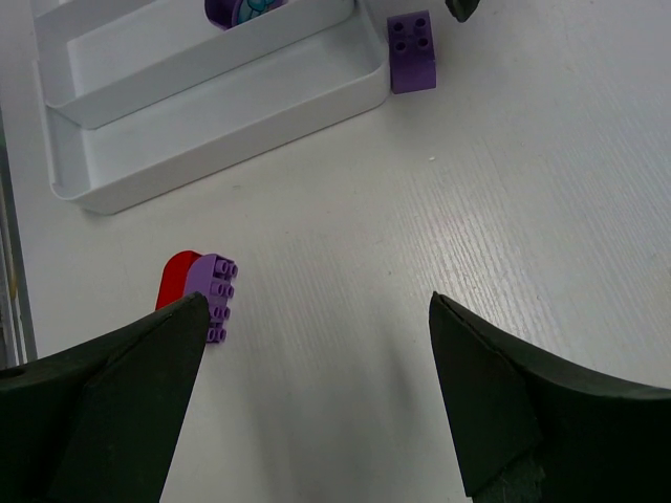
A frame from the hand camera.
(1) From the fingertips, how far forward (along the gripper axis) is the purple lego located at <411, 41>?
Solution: 23.0 centimeters
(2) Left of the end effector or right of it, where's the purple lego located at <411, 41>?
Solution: right
